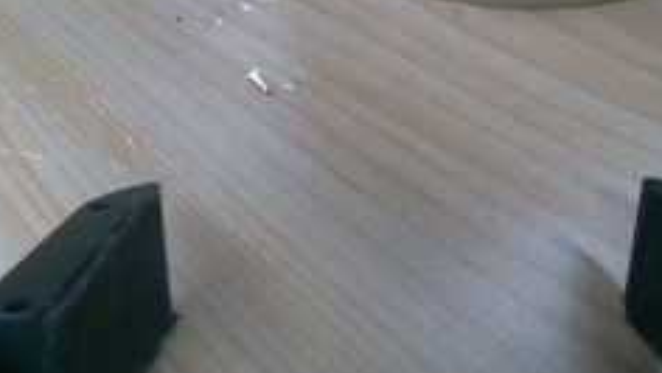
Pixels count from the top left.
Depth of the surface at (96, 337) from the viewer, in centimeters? 6.7 cm
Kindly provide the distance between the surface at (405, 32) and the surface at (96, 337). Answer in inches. 3.6 in
